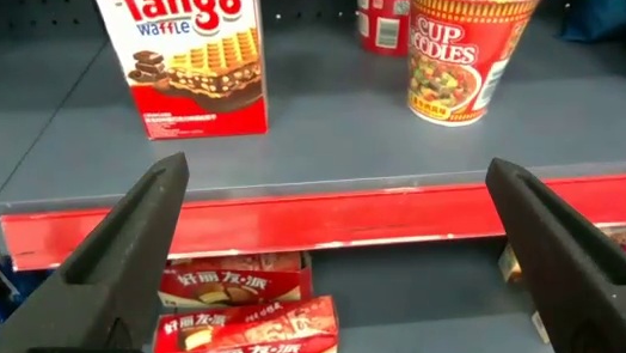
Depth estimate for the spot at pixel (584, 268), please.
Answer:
3.2 in
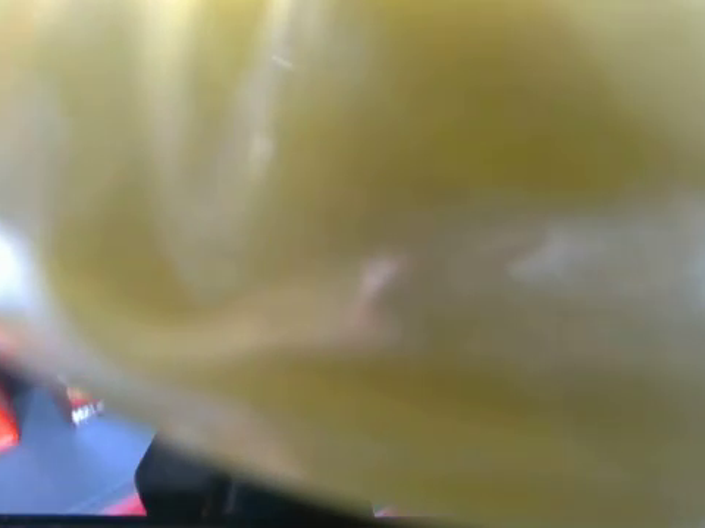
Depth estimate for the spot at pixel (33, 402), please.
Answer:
14.7 in
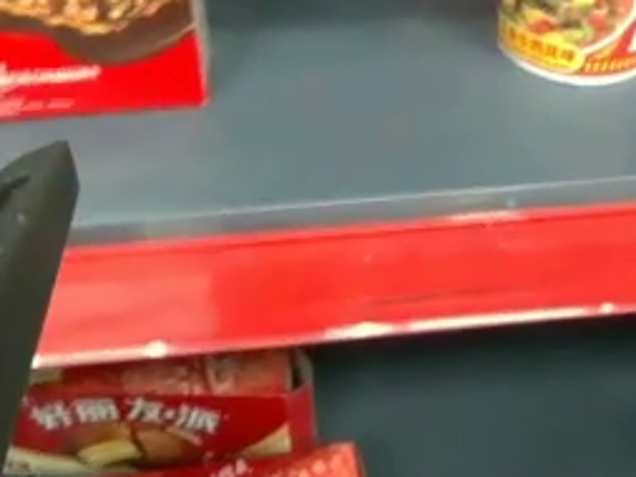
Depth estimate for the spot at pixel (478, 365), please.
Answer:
29.3 in
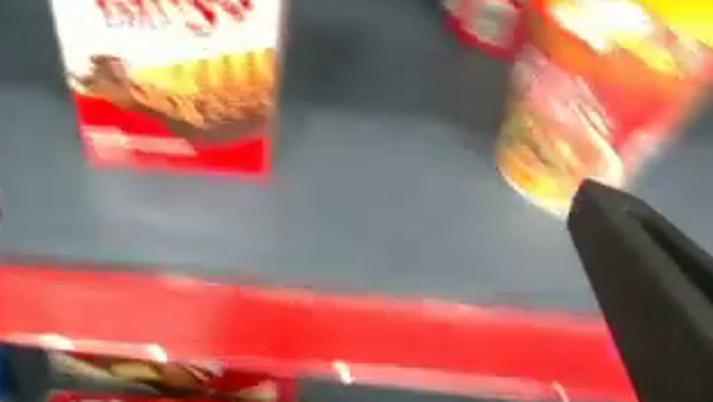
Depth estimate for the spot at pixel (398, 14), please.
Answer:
20.3 in
